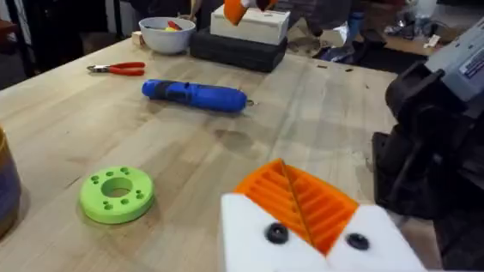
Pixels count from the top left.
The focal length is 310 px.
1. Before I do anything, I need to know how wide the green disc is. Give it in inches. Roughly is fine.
roughly 3 in
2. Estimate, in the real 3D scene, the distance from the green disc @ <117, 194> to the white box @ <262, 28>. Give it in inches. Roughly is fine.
About 23 in apart.
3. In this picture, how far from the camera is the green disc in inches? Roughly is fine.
Roughly 16 in from the viewpoint.
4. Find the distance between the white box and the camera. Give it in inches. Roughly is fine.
It's about 30 in away.
